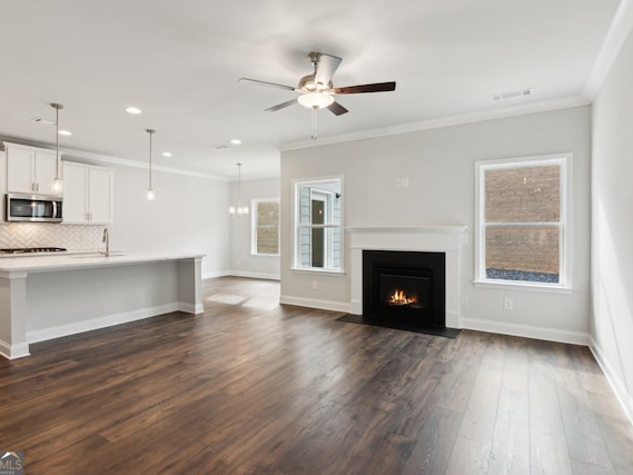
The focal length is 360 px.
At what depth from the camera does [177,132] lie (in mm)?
5489

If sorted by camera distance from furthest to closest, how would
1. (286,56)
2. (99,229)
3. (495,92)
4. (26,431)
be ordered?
1. (99,229)
2. (495,92)
3. (286,56)
4. (26,431)

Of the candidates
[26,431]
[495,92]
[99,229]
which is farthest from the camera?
[99,229]

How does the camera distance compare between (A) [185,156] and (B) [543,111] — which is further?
(A) [185,156]

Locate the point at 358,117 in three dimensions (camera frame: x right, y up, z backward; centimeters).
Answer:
(56, 160, -479)

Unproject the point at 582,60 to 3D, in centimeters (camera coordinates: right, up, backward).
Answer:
(235, 156, -323)

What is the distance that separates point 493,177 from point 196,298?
4.53 meters

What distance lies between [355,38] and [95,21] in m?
1.93

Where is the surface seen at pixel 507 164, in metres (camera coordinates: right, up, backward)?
(2.37, 0.91, -4.52)

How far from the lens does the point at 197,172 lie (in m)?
9.12

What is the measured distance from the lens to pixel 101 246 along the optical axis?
7.18 m

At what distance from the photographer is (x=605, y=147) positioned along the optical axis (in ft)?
11.1

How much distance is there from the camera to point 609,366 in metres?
3.22

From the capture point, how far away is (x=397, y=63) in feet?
10.7

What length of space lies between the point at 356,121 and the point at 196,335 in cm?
351

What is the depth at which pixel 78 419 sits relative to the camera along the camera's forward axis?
7.82 ft

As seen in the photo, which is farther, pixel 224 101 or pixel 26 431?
pixel 224 101

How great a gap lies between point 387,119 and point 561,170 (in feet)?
7.08

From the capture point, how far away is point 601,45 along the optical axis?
9.69 ft

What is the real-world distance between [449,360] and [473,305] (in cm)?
139

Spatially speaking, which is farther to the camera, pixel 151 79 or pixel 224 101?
pixel 224 101

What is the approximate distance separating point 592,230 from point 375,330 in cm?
266

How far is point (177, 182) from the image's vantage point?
8717 mm
